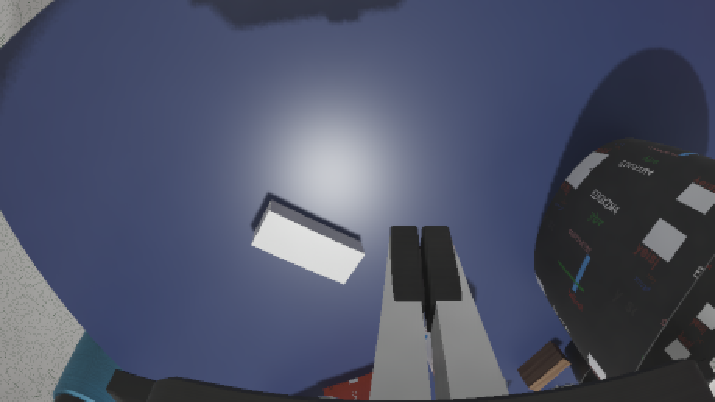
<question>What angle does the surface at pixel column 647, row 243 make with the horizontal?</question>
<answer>88 degrees</answer>
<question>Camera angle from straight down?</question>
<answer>26 degrees</answer>
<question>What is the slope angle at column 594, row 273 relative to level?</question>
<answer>86 degrees</answer>
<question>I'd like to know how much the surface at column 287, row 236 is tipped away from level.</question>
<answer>0 degrees</answer>
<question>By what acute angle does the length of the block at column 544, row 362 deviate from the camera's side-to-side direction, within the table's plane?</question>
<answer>49 degrees</answer>
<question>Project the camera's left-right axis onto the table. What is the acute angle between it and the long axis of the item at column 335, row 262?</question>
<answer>31 degrees</answer>
